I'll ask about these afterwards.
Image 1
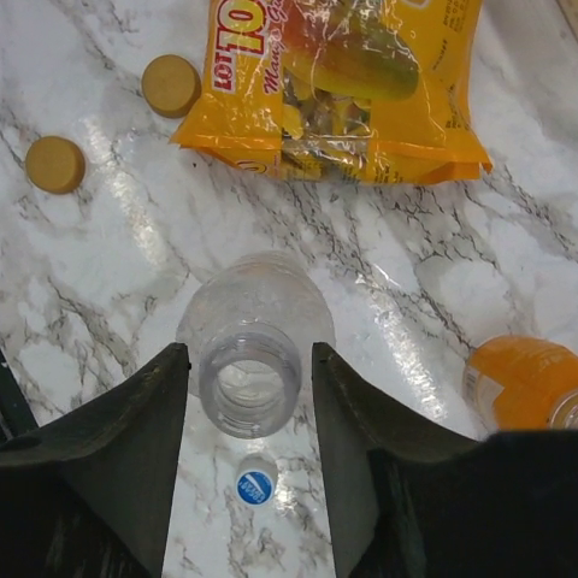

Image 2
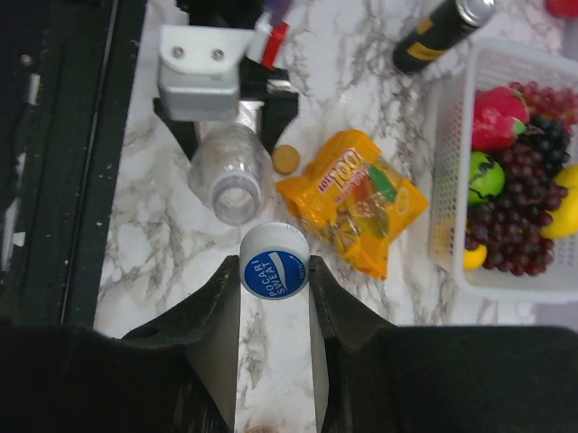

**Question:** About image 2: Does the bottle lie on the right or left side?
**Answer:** Right.

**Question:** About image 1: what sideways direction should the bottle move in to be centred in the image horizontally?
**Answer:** Left.

